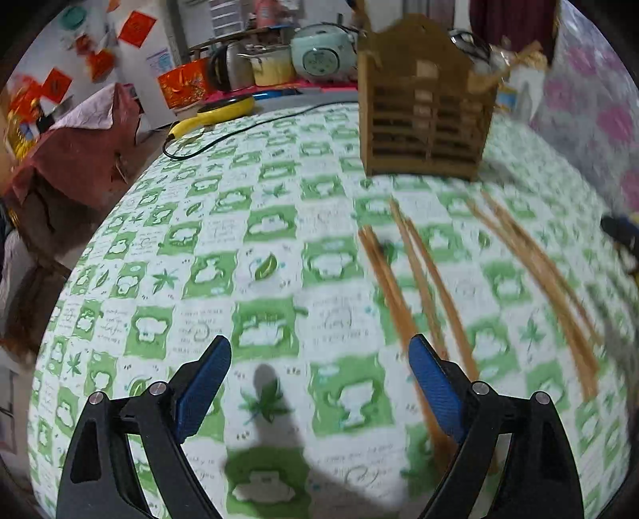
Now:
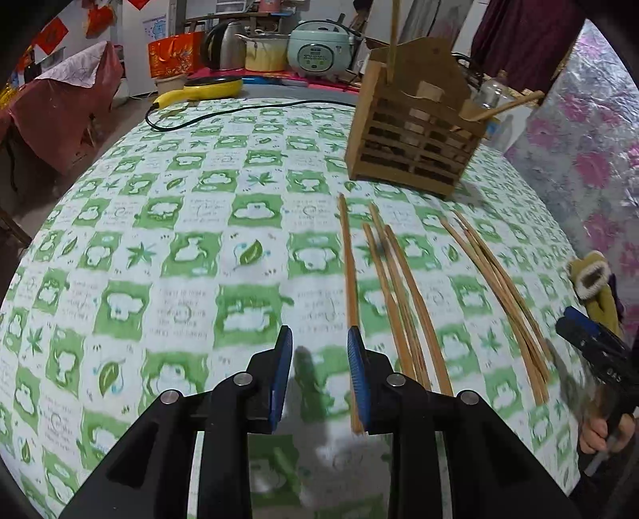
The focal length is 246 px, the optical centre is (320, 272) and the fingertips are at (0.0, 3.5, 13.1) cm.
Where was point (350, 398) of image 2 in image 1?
[367, 409]
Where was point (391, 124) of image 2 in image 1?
[397, 112]
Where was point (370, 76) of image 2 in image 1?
[361, 67]
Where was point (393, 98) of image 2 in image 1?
[388, 83]
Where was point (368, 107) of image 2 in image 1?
[366, 99]
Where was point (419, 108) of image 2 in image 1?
[420, 89]
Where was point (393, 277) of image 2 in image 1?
[416, 274]
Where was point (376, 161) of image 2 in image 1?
[390, 153]
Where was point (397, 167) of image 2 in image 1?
[413, 156]
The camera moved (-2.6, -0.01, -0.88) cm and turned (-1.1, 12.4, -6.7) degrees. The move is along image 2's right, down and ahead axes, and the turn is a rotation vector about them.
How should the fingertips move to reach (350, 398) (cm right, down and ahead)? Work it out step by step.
Same point in image 1: (367, 409)
Lens distortion: large, but it has little effect on this depth
With the camera's turn undone = (367, 409) rotated by (1.1, -12.4, 6.7) degrees = (297, 403)
Parallax in x = 297 - 350 = -53 px
Pixels from centre = 297 - 320 = -23 px
Depth = (focal length * move right - pixels from centre * move ahead) / parallax = (246 * (-2.6) - (-23) * (-0.88)) / (-53) = (-639.6 - 20.24) / (-53) = -659.84 / (-53) = 12.4 cm
Right of the camera ≈ 1.7 cm
Down from the camera ≈ 7.0 cm
From the fingertips = (right, down, depth) - fingertips = (1.7, 7.0, 12.4) - (0.0, 3.5, 13.1) = (1.7, 3.5, -0.7) cm
Would closing now pinch that exact spot? no
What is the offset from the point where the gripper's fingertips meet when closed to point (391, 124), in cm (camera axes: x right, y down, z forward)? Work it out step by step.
Same point in image 1: (397, 112)
Lens distortion: too large to triangulate
Depth by eye ≈ 21.2 cm
Right of the camera ≈ 7.2 cm
Down from the camera ≈ -15.1 cm
From the fingertips = (right, down, depth) - fingertips = (7.2, -15.1, 21.2) - (0.0, 3.5, 13.1) = (7.2, -18.6, 8.1) cm
Would closing now pinch that exact spot? no
